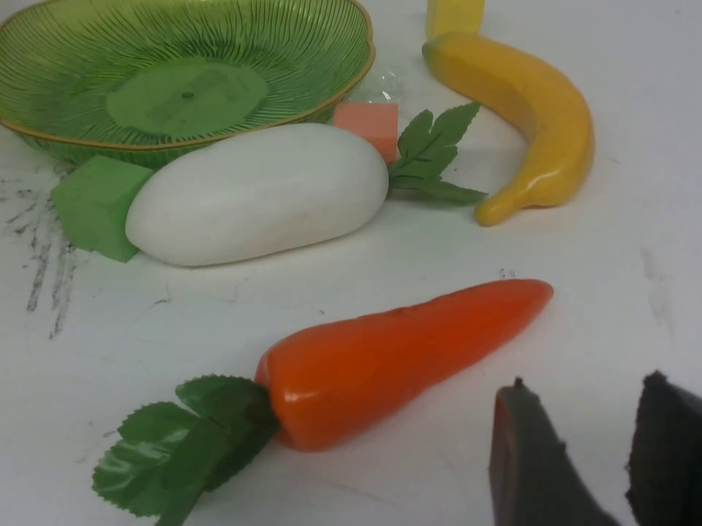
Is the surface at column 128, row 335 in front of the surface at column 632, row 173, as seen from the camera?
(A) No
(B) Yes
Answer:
(B)
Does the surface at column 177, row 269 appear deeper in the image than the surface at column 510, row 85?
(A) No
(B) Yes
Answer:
(A)
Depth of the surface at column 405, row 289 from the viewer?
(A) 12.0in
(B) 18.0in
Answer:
(A)
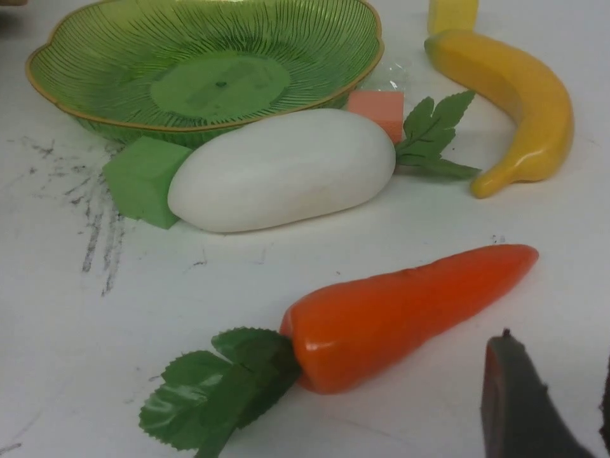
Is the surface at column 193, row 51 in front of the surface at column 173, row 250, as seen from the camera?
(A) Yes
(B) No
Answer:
(B)
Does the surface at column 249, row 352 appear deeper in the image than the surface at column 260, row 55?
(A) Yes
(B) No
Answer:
(B)
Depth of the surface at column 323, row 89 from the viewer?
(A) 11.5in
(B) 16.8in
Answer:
(B)
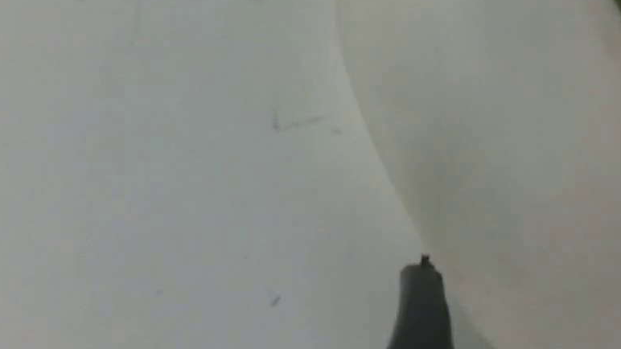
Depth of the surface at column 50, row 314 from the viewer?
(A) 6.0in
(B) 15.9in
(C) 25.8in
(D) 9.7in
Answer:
(A)
